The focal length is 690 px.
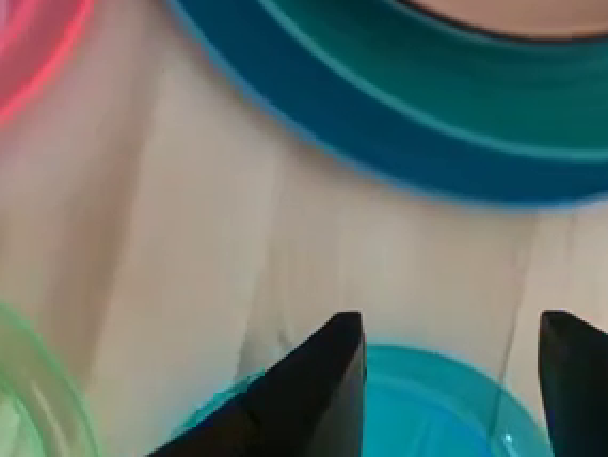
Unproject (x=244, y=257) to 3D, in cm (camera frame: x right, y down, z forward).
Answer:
(-1.8, 0.9, 22.2)

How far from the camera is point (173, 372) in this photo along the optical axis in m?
0.219

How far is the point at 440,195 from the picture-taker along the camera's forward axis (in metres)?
0.214

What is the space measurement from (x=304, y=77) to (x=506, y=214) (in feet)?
0.288

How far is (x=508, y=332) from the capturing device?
237 mm

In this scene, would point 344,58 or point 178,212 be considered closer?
point 344,58

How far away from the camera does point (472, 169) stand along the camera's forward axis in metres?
0.213

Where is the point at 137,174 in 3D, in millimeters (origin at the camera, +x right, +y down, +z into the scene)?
(-49, -16, 216)

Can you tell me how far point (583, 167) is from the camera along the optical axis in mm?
218

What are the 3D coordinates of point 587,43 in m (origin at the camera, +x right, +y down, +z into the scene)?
(0.083, -0.054, 0.193)

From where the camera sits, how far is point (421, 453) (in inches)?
9.16

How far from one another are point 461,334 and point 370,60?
10.2 centimetres

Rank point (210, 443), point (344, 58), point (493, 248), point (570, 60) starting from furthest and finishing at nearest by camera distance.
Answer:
point (493, 248), point (570, 60), point (344, 58), point (210, 443)

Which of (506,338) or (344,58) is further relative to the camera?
(506,338)

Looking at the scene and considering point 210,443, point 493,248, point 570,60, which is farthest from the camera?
point 493,248

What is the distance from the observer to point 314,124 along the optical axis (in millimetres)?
204

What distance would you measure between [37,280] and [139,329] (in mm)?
32

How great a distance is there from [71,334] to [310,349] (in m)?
0.143

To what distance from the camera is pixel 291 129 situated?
0.730 feet

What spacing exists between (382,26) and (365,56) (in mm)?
12

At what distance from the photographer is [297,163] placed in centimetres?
22.3

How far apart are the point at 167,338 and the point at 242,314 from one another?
2.3 centimetres

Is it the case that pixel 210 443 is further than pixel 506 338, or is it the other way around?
pixel 506 338
